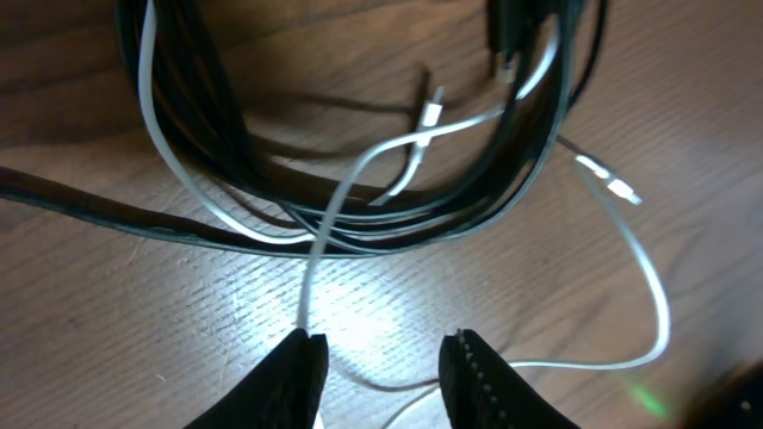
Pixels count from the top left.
Left or right: which way must the jaws travel to line up with the black coil at x=196, y=107?
A: right
B: left
-> B: left
To get the black coil at x=196, y=107 straight ahead of the gripper, up or down in its camera view?
A: down
B: up
-> B: up
Quick one: depth of the black coil at x=196, y=107?
A: 124 millimetres
B: 18 millimetres
C: 34 millimetres
D: 65 millimetres
-> A: 124 millimetres
